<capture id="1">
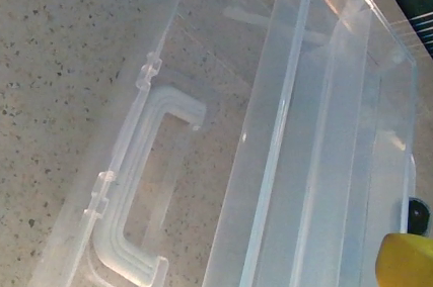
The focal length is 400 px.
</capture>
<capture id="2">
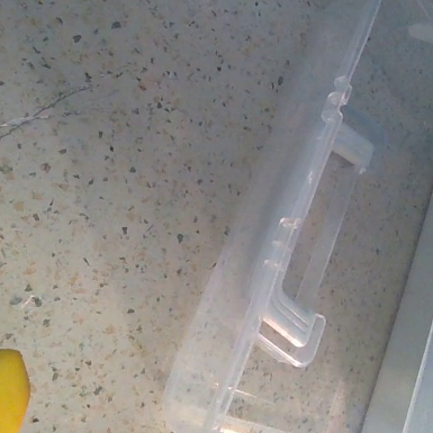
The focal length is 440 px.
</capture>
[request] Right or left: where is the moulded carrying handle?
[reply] right
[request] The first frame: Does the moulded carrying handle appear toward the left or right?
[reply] left
